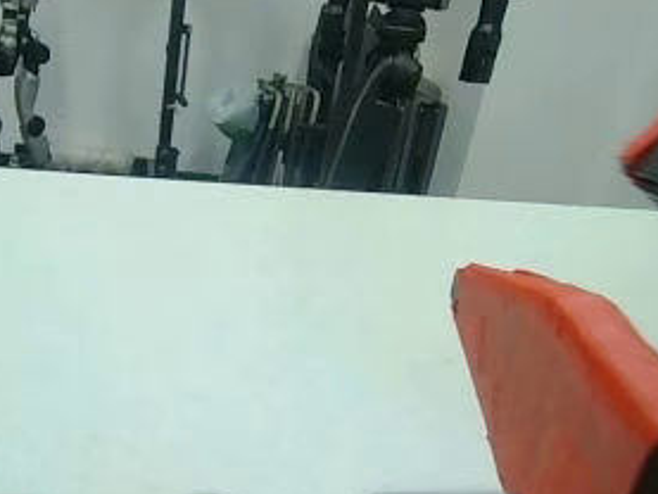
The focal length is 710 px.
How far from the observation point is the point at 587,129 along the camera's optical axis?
12.448 feet

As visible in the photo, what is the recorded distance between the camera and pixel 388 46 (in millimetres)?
3439

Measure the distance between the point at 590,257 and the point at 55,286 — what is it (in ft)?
1.622

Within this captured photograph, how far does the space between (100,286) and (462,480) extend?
0.815ft

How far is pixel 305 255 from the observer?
56.7 centimetres

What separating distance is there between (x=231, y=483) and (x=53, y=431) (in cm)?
7.3

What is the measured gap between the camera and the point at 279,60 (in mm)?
4504

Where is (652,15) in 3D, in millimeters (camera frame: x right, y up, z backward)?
(1416, 1013, -3656)

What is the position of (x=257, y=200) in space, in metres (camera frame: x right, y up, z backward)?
(-0.073, 0.047, -0.742)

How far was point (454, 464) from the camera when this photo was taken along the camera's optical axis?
0.955ft

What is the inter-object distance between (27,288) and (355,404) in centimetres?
20.8

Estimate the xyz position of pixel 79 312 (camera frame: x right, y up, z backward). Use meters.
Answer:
(-0.137, -0.035, -0.378)

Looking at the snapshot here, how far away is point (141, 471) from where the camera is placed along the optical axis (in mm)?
243

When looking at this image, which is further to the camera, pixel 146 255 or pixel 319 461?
pixel 146 255

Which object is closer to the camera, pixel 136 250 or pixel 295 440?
pixel 295 440

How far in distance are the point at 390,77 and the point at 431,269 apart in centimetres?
298.1

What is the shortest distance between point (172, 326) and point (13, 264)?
134mm

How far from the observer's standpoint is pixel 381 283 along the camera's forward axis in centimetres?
52.1

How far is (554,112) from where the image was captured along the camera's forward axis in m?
3.761

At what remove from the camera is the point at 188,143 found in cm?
460.1

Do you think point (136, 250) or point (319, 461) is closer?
point (319, 461)
